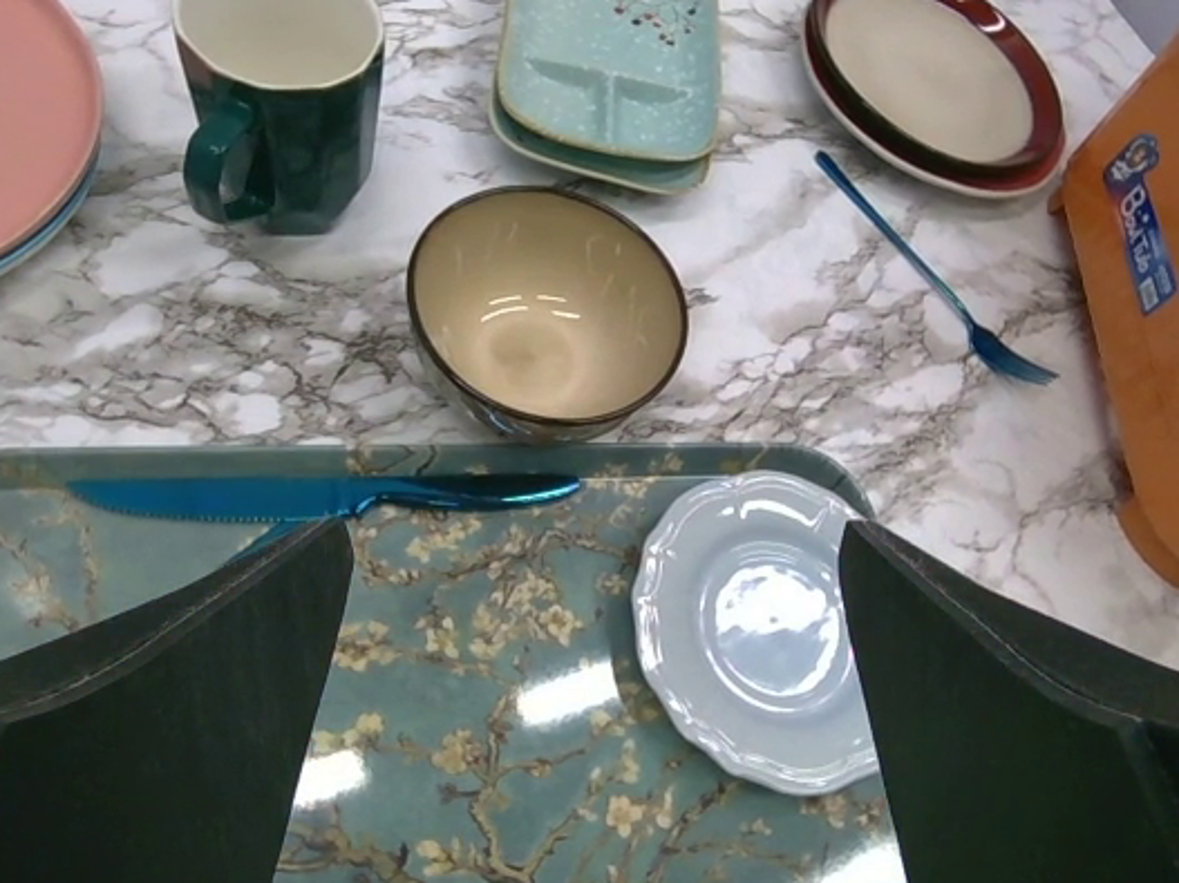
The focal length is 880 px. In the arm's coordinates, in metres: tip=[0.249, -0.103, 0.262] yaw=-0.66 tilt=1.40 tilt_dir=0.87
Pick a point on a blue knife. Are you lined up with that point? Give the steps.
Blue knife: pixel (249, 499)
Where the gripper would land, going straight down: (451, 764)
Gap right in the picture ≈ -0.097 m
Gap up in the picture ≈ 0.102 m
Picture right, in the arm's axes = (cos(yaw), sin(yaw)) = (cos(-0.66), sin(-0.66)) = (0.790, -0.613)
Picture up, in the arm's axes = (-sin(yaw), cos(yaw)) = (0.613, 0.790)
Move = gap right × picture right + gap up × picture up = -0.097 × (0.790, -0.613) + 0.102 × (0.613, 0.790) = (-0.014, 0.140) m
Target = tip + move = (0.249, -0.103) + (-0.014, 0.140) = (0.235, 0.037) m
Length of the move = √((-0.014)² + 0.140²) = 0.141 m
Lined up (within 0.02 m)? 0.141 ≥ 0.02, so no
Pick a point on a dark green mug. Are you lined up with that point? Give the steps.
Dark green mug: pixel (278, 34)
Where the gripper would land, going straight down: (451, 764)
Gap right in the picture ≈ -0.111 m
Gap up in the picture ≈ 0.268 m
Picture right, in the arm's axes = (cos(yaw), sin(yaw)) = (cos(-0.66), sin(-0.66)) = (0.790, -0.613)
Picture up, in the arm's axes = (-sin(yaw), cos(yaw)) = (0.613, 0.790)
Move = gap right × picture right + gap up × picture up = -0.111 × (0.790, -0.613) + 0.268 × (0.613, 0.790) = (0.077, 0.280) m
Target = tip + move = (0.249, -0.103) + (0.077, 0.280) = (0.326, 0.177) m
Length of the move = √(0.077² + 0.280²) = 0.290 m
Lined up (within 0.02 m)? 0.290 ≥ 0.02, so no
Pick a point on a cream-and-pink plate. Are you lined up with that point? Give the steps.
Cream-and-pink plate: pixel (5, 83)
Where the gripper would land, going straight down: (451, 764)
Gap right in the picture ≈ -0.242 m
Gap up in the picture ≈ 0.288 m
Picture right, in the arm's axes = (cos(yaw), sin(yaw)) = (cos(-0.66), sin(-0.66)) = (0.790, -0.613)
Picture up, in the arm's axes = (-sin(yaw), cos(yaw)) = (0.613, 0.790)
Move = gap right × picture right + gap up × picture up = -0.242 × (0.790, -0.613) + 0.288 × (0.613, 0.790) = (-0.015, 0.376) m
Target = tip + move = (0.249, -0.103) + (-0.015, 0.376) = (0.234, 0.273) m
Length of the move = √((-0.015)² + 0.376²) = 0.376 m
Lined up (within 0.02 m)? 0.376 ≥ 0.02, so no
